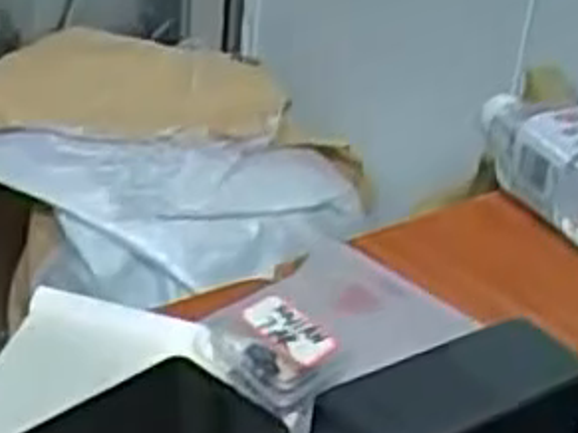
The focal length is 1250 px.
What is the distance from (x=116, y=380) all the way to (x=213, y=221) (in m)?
0.621

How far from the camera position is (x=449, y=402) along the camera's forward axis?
53.7cm

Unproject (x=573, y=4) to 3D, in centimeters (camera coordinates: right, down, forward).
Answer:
(25.2, -18.8, 113.5)

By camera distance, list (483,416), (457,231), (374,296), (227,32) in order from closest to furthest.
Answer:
(483,416)
(374,296)
(457,231)
(227,32)

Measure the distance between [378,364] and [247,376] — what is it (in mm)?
66

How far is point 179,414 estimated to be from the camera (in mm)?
546

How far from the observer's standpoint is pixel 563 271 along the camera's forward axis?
2.327 ft

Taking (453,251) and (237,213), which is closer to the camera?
(453,251)

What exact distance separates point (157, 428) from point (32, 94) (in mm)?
664

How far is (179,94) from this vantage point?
45.88 inches

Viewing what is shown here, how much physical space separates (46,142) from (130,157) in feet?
0.264

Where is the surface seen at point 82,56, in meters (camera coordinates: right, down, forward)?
(-0.195, -0.151, 1.177)

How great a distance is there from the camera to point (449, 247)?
2.376 ft

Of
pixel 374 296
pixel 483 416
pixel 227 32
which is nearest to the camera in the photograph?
pixel 483 416

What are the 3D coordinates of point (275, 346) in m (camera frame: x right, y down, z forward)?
(-0.007, 0.061, 0.586)

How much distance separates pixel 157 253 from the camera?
121.7 cm

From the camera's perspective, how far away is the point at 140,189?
46.56 inches

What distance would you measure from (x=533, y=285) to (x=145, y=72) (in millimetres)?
562

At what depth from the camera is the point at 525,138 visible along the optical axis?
2.474 feet

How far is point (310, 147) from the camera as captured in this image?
121.8cm

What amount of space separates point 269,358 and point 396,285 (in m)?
0.108

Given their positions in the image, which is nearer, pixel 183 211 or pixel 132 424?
pixel 132 424

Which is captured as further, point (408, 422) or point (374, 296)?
point (374, 296)
